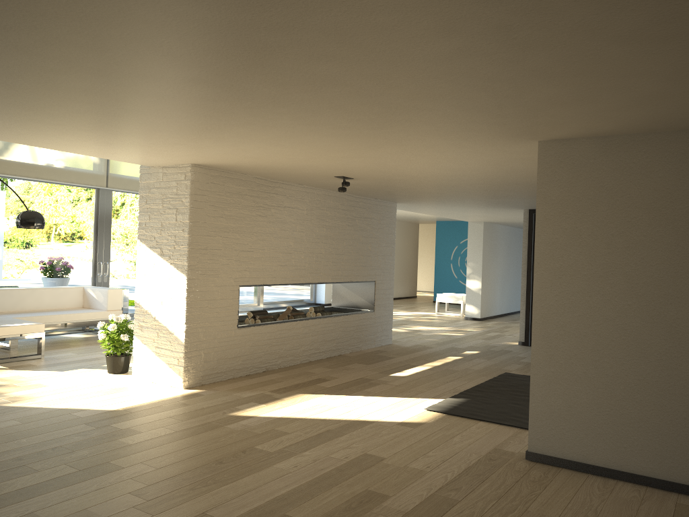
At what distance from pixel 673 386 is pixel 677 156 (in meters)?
1.25

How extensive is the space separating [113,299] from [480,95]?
642 centimetres

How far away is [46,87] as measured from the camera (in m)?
2.81

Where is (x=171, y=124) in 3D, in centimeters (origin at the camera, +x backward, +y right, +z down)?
(-355, -103, -75)

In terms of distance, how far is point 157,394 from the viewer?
4.96 m

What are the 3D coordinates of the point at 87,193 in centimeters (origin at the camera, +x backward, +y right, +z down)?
(-884, -380, -85)

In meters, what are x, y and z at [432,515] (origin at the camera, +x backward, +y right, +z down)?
(-2.82, 0.42, 1.25)

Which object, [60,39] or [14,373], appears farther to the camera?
[14,373]

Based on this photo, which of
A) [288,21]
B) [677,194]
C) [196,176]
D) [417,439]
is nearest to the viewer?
[288,21]

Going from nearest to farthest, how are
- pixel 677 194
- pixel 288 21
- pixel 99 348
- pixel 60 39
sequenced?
pixel 288 21 < pixel 60 39 < pixel 677 194 < pixel 99 348

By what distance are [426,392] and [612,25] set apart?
4.05 m

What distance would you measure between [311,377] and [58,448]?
2652mm

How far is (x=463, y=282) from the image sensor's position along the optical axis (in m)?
15.6

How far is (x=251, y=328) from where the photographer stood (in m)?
5.86

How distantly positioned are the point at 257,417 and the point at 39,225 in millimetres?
3541

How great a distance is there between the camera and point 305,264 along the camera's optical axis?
6.57 metres

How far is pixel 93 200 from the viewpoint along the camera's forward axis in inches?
351

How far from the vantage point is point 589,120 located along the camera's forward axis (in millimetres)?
3080

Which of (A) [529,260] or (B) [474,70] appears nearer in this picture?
(B) [474,70]

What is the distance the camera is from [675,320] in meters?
3.23

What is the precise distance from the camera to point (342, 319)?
7.21 m

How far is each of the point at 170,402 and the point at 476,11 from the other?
3904 mm

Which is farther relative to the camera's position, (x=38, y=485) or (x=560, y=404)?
(x=560, y=404)
